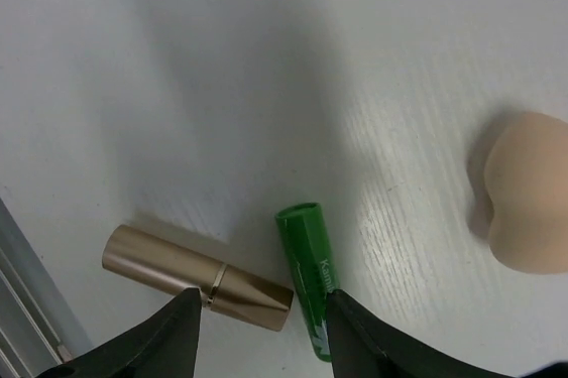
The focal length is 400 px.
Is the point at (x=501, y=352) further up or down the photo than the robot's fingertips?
The point at (x=501, y=352) is further down in the photo.
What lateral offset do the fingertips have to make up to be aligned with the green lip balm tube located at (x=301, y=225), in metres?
Just about 0.015 m right.
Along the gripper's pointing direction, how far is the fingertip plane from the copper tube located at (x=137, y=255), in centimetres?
2.1 cm.
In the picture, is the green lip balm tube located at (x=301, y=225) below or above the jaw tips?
The green lip balm tube located at (x=301, y=225) appears above the jaw tips in the picture.
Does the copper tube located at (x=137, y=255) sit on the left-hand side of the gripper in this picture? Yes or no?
yes
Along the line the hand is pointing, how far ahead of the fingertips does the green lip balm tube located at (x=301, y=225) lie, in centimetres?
2.2 cm forward.
